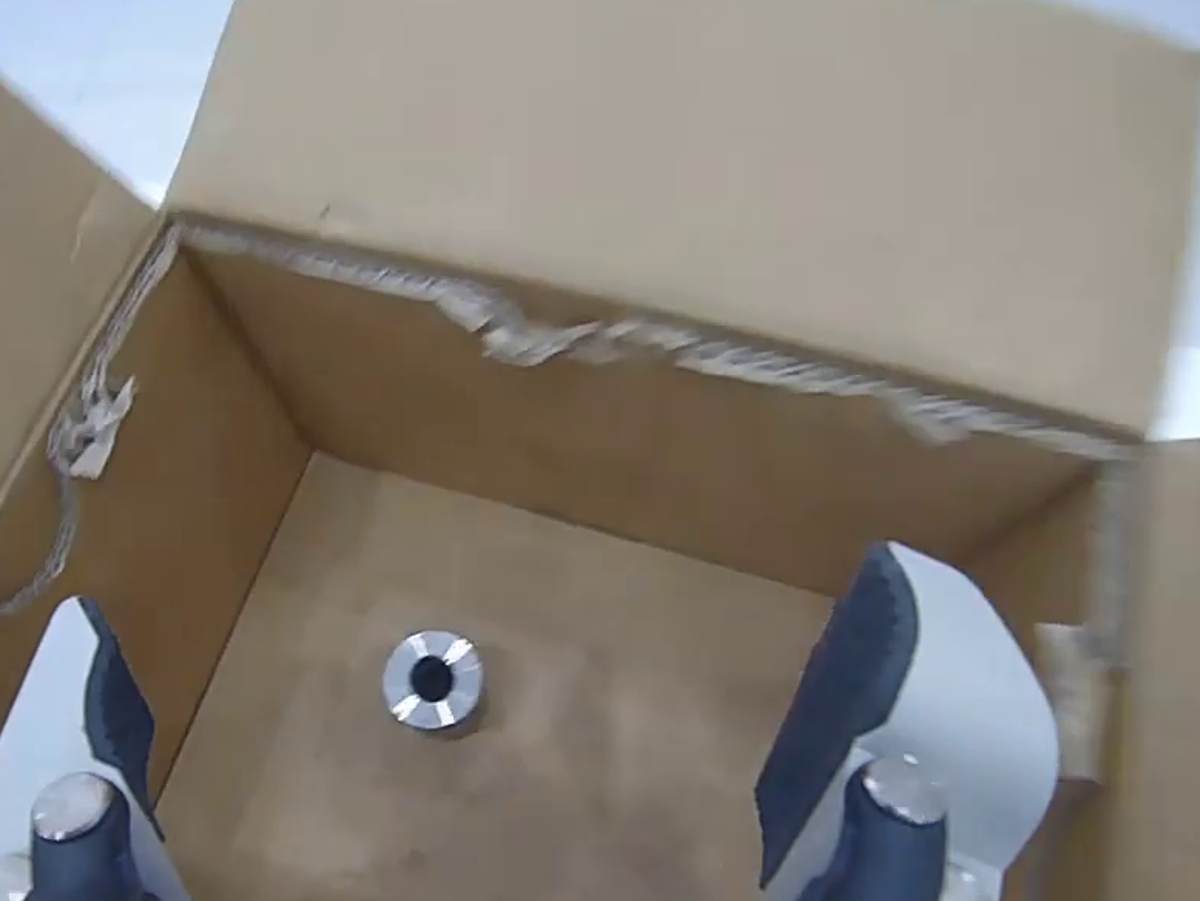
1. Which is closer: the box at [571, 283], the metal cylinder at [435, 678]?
The box is closer.
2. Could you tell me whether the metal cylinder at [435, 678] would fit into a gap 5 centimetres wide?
yes
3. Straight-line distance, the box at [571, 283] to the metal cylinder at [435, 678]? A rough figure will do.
17 centimetres
